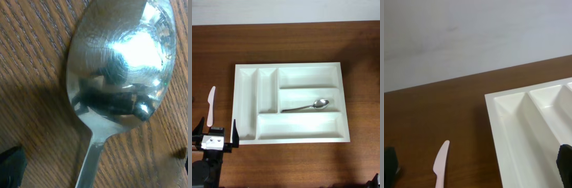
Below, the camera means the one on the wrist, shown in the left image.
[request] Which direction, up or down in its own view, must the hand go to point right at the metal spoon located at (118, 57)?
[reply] up
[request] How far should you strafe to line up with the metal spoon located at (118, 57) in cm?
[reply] right 0.6 cm
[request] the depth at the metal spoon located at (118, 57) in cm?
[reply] roughly 7.1 cm
